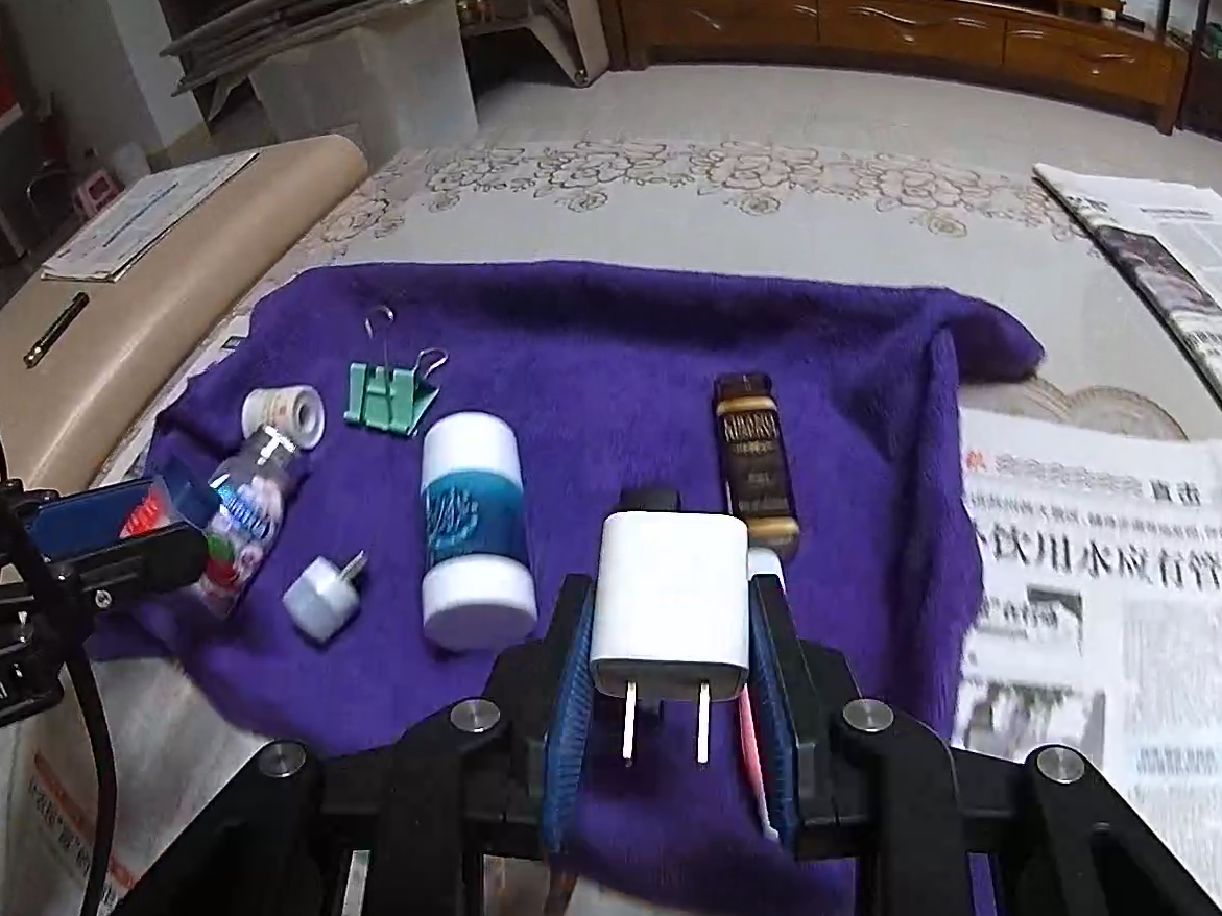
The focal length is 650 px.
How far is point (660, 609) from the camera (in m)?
0.104
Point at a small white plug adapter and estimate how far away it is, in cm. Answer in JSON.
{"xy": [321, 594], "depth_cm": 19.2}
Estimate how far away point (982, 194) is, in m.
0.362
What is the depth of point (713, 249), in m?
0.340
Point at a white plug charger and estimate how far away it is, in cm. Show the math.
Position in the image: (669, 607)
Endpoints: (594, 623), (749, 634)
Span in pixels = √((749 - 594)² + (634 - 623)²) = 155 px
True span ≈ 2.6 cm
Distance from the camera = focal length × true span / span in pixels = 650 × 2.6 / 155 = 10.9 cm
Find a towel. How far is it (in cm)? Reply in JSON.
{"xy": [616, 343], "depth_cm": 28.3}
